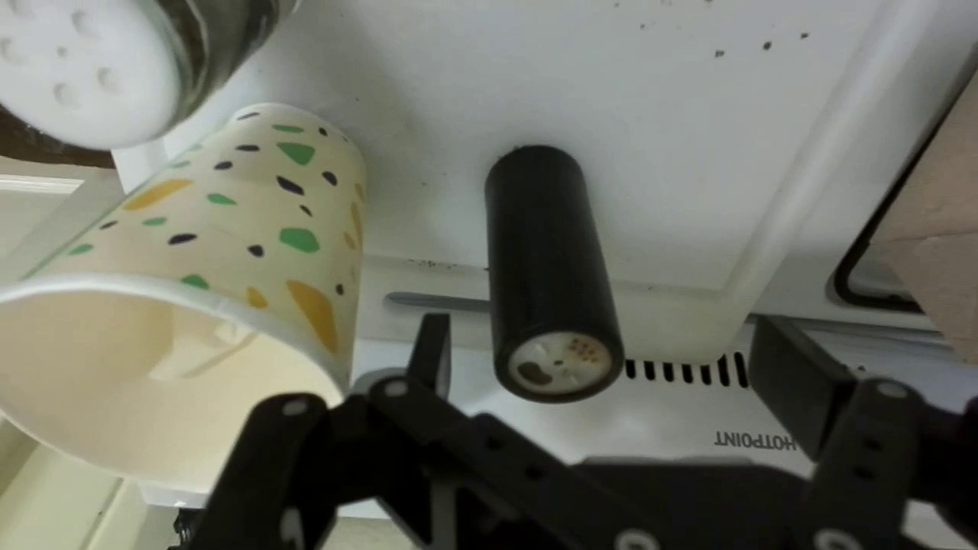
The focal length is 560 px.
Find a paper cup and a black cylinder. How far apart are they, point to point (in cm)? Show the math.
Paper cup: pixel (117, 323), depth ≈ 16.4 cm
Black cylinder: pixel (558, 357), depth ≈ 15.9 cm
Difference in the image plane ≈ 12.9 cm
Depth difference = 16.4 − 15.9 = 0.5 cm
Distance = √(difference in the image plane² + depth difference²) = √(12.9² + 0.5²) = 12.9 cm
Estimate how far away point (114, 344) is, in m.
0.164
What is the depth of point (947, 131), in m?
0.224
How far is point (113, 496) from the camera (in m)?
0.303
